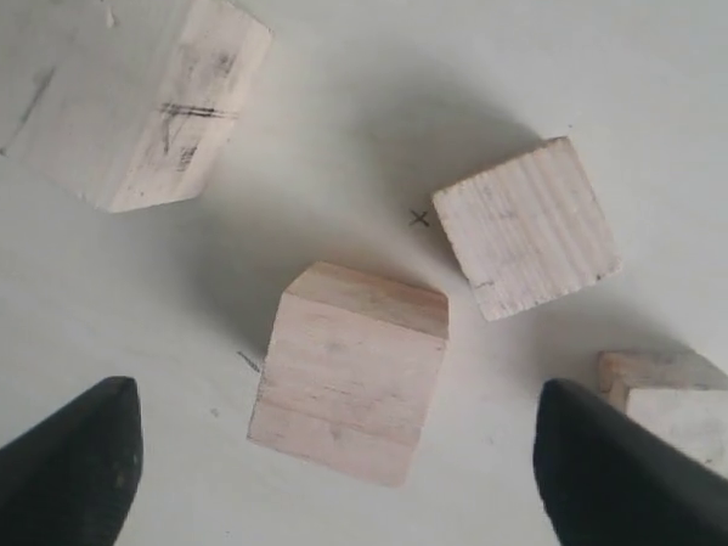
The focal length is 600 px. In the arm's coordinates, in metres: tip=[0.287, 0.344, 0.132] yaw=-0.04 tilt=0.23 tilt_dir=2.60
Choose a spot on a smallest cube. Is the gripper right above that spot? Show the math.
Smallest cube: at (667, 406)
Spot straight below the gripper: (400, 248)
Offset right in the image ≈ 0.101 m
Offset up in the image ≈ -0.042 m
Image right, in the arm's axes = (cos(yaw), sin(yaw)) = (cos(-0.04), sin(-0.04)) = (0.999, -0.040)
Image up, in the arm's axes = (-sin(yaw), cos(yaw)) = (0.040, 0.999)
Move = offset right × image right + offset up × image up = 0.101 × (0.999, -0.040) + (-0.042) × (0.040, 0.999) = (0.099, -0.046) m
Goal = tip + move = (0.287, 0.344) + (0.099, -0.046) = (0.386, 0.298) m
Length of the move = √(0.099² + (-0.046)²) = 0.109 m
Lined up (within 0.02 m)? 0.109 ≥ 0.02, so no
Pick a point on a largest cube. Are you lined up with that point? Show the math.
Largest cube: at (131, 95)
Spot straight below the gripper: (400, 248)
Offset right in the image ≈ -0.083 m
Offset up in the image ≈ 0.061 m
Image right, in the arm's axes = (cos(yaw), sin(yaw)) = (cos(-0.04), sin(-0.04)) = (0.999, -0.040)
Image up, in the arm's axes = (-sin(yaw), cos(yaw)) = (0.040, 0.999)
Move = offset right × image right + offset up × image up = -0.083 × (0.999, -0.040) + 0.061 × (0.040, 0.999) = (-0.080, 0.064) m
Goal = tip + move = (0.287, 0.344) + (-0.080, 0.064) = (0.207, 0.408) m
Length of the move = √((-0.080)² + 0.064²) = 0.102 m
Lined up (within 0.02 m)? 0.102 ≥ 0.02, so no
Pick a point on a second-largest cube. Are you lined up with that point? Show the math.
Second-largest cube: at (353, 370)
Spot straight below the gripper: (400, 248)
Offset right in the image ≈ -0.010 m
Offset up in the image ≈ -0.029 m
Image right, in the arm's axes = (cos(yaw), sin(yaw)) = (cos(-0.04), sin(-0.04)) = (0.999, -0.040)
Image up, in the arm's axes = (-sin(yaw), cos(yaw)) = (0.040, 0.999)
Move = offset right × image right + offset up × image up = -0.010 × (0.999, -0.040) + (-0.029) × (0.040, 0.999) = (-0.011, -0.029) m
Goal = tip + move = (0.287, 0.344) + (-0.011, -0.029) = (0.276, 0.315) m
Length of the move = √((-0.011)² + (-0.029)²) = 0.031 m
Lined up (within 0.02 m)? 0.031 ≥ 0.02, so no
